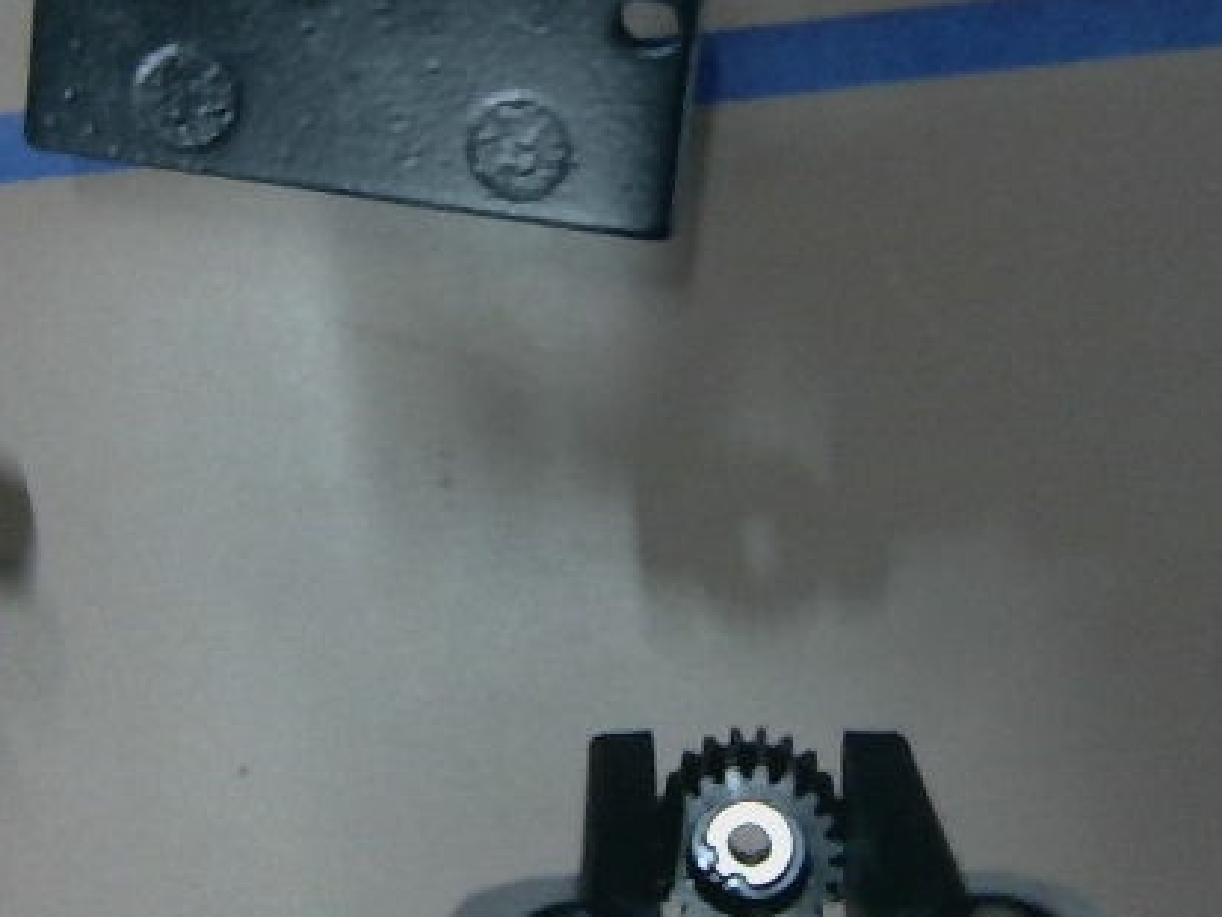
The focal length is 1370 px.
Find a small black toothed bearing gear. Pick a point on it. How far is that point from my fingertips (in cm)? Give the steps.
Where the fingertips would meet: pixel (747, 819), depth ≈ 16.0 cm
Small black toothed bearing gear: pixel (755, 811), depth ≈ 14.4 cm
Ahead = object depth - fingertip depth = 14.4 - 16.0 = -1.6 cm
Right of the fingertips ≈ 0.0 cm
Down from the fingertips ≈ -0.7 cm
Total distance = √(ahead² + right² + down²) = √((-1.6)² + 0.0² + (-0.7)²) = 1.7 cm
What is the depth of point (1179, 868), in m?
0.212
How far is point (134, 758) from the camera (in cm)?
21.3
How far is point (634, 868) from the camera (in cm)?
12.7
